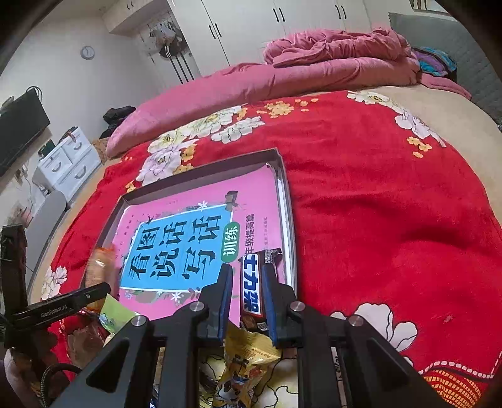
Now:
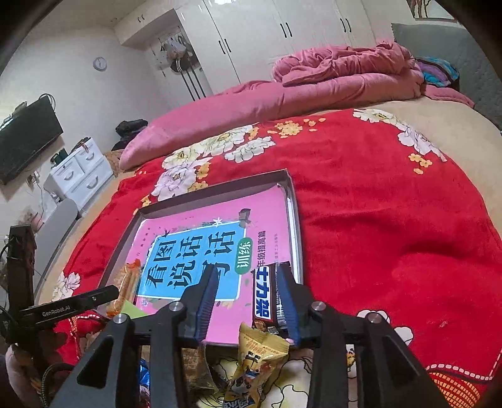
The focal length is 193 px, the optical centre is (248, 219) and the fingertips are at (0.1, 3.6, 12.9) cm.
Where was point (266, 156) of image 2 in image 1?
[255, 135]
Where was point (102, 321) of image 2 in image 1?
[88, 317]
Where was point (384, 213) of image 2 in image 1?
[383, 196]
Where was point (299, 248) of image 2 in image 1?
[291, 232]
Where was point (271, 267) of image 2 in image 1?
[261, 255]
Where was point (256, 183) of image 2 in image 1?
[244, 163]
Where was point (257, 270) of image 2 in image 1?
[244, 258]
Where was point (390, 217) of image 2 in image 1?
[389, 199]
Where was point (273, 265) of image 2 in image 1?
[262, 253]
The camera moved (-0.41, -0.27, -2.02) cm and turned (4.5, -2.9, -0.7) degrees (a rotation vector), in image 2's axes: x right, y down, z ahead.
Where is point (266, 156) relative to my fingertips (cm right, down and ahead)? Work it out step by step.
Same point in image 1: (255, 135)
Lens distortion: small
Corrected for the turn = (255, 135) rotated by (-4.5, 2.9, 0.7) degrees = (265, 152)
Parallax in y = 152 − 156 = -4 px, too small to triangulate
Depth ≈ 34.2 cm
Right of the camera ≈ 3.3 cm
Down from the camera ≈ -11.8 cm
From the fingertips = (right, down, depth) − fingertips = (3.3, -11.8, 34.2) − (0.1, 3.6, 12.9) = (3.2, -15.4, 21.3) cm
Would closing now pinch that exact spot? no
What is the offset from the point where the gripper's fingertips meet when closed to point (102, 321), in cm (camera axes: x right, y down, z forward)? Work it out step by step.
Same point in image 1: (88, 317)
Lens distortion: too large to triangulate
Depth ≈ 19.5 cm
Right of the camera ≈ -21.8 cm
Down from the camera ≈ 15.2 cm
From the fingertips = (right, down, depth) − fingertips = (-21.8, 15.2, 19.5) − (0.1, 3.6, 12.9) = (-21.9, 11.6, 6.6) cm
Would closing now pinch that exact spot? no
